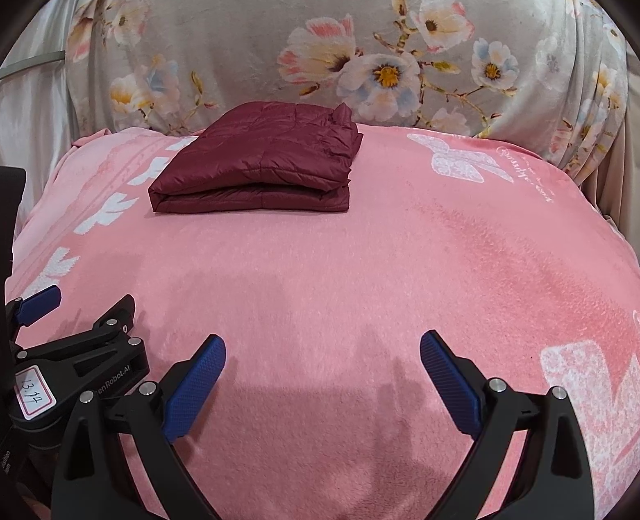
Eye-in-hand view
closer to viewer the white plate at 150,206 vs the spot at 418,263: can't see any white plate
the grey floral cloth at 362,57 depth estimate: 43.6cm
depth of the pink blanket at 403,262: 21.0cm
